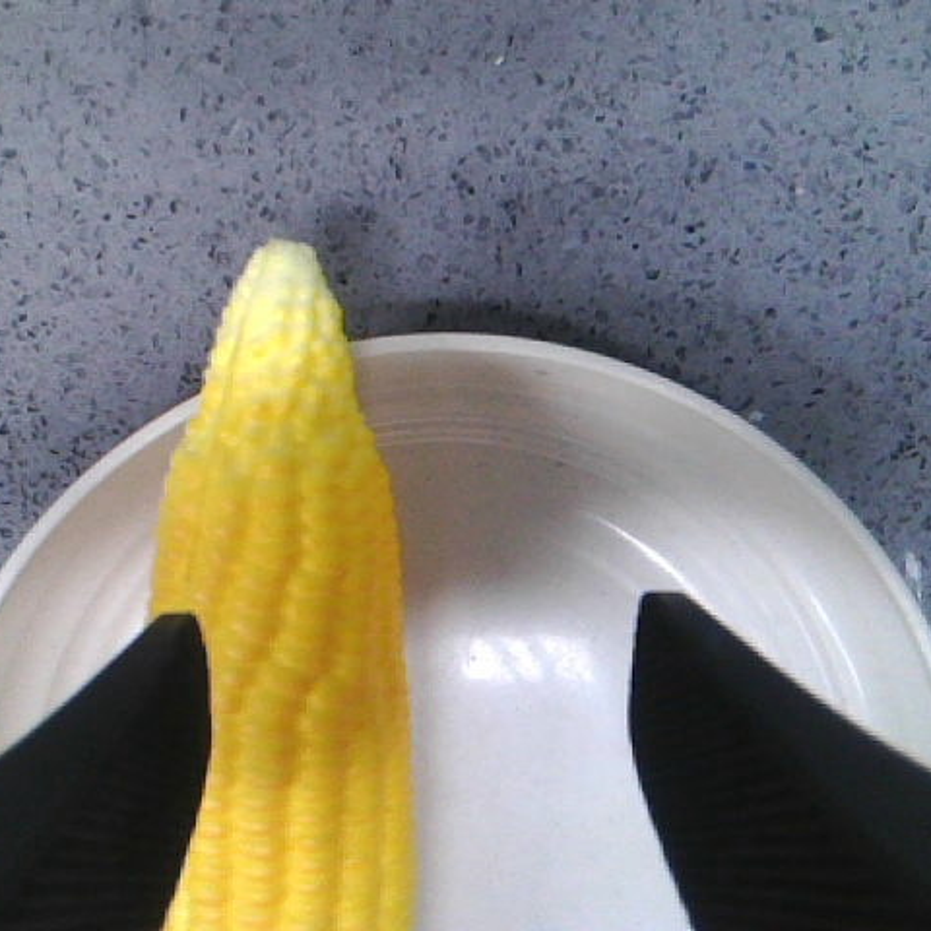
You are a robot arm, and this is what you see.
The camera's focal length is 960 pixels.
Q: Ignoring left-right and up-down, how far ahead of the fingers along the approach axis is the corn at pixel [276, 528]?
a: 0.034 m
b: 0.021 m
A: a
Q: What left/right and up/down correction puts the corn at pixel [276, 528] dead ahead of the jaws?
a: right 0.022 m, then up 0.001 m
b: left 0.022 m, then up 0.001 m
A: b
